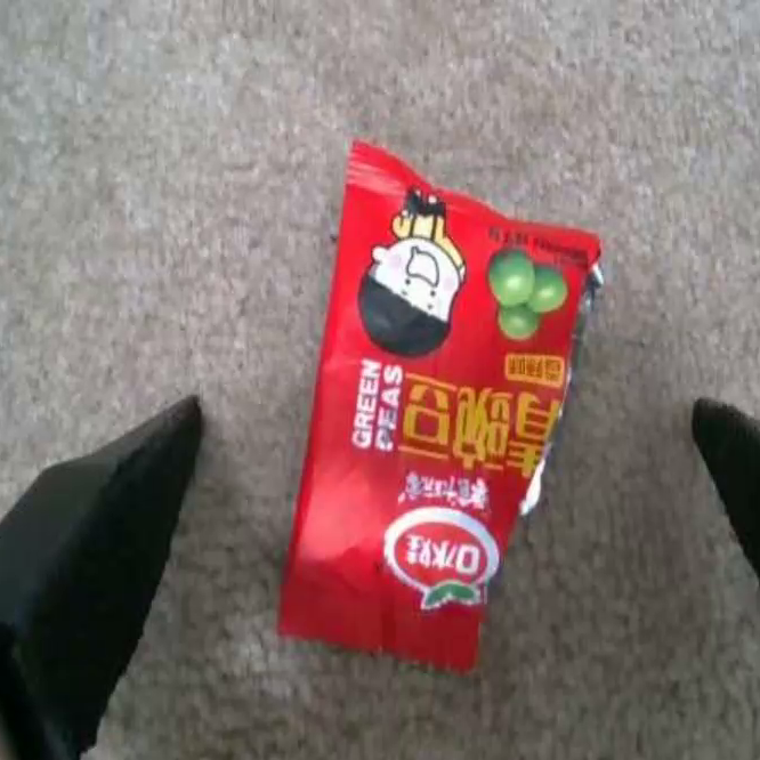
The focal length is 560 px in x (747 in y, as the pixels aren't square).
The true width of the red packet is 2 in.
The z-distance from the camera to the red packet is 4 in.
